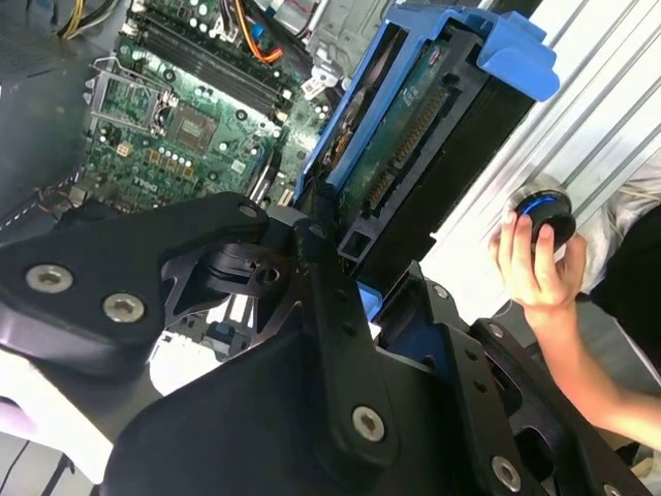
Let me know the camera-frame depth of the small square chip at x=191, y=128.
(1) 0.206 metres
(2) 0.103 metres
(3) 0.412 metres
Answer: (3)
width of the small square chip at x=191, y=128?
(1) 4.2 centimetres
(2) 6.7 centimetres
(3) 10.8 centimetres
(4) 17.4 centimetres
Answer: (1)
